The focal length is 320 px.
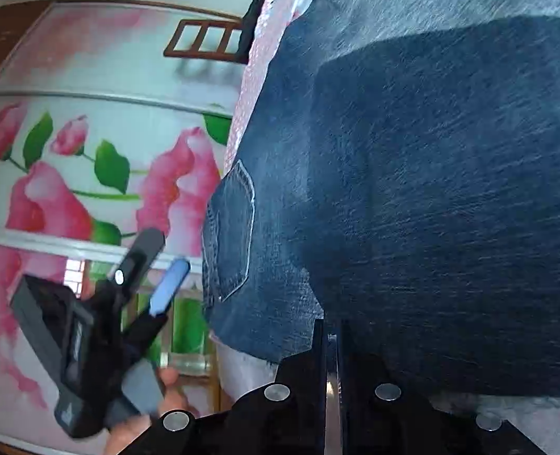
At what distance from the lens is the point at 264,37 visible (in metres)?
0.499

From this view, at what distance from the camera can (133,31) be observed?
162.4 cm

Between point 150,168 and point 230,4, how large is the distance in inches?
51.19

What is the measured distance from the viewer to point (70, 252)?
3.913ft

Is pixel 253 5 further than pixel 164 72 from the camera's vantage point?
No

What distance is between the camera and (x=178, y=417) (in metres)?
0.067

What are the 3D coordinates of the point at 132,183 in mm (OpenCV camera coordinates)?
(-694, -209, 1388)

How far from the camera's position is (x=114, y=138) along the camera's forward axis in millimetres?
1417

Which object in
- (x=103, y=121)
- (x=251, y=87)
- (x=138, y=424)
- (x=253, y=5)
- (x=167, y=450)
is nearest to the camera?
(x=167, y=450)

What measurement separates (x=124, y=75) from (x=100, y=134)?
0.394 meters

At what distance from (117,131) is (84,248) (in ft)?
1.966

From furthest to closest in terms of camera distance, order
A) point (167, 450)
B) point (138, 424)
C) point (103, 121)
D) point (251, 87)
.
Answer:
point (103, 121) > point (251, 87) > point (138, 424) > point (167, 450)

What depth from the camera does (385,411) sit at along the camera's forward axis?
64 millimetres

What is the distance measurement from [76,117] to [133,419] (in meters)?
1.697

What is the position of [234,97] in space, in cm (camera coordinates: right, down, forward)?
(-26.7, -71.1, 166.4)

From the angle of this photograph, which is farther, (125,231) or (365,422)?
(125,231)

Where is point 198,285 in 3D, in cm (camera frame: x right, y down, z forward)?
(-34.8, 23.8, 131.8)

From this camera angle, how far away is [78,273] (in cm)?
118.6

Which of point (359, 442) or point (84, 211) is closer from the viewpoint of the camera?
point (359, 442)

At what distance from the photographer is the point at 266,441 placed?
2.38 inches

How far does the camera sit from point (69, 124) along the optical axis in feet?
4.441

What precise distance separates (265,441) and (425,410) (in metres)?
0.037
